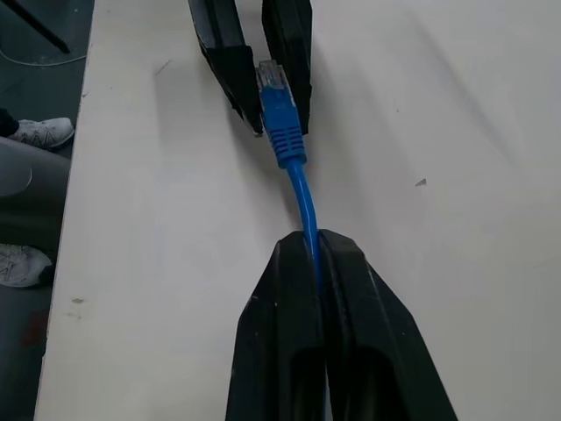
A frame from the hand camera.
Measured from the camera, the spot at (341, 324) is 0.064 m away.
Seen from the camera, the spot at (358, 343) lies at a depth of 0.060 m.
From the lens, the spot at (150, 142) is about 0.167 m away.
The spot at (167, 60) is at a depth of 0.190 m.
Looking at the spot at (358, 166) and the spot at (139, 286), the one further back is the spot at (358, 166).
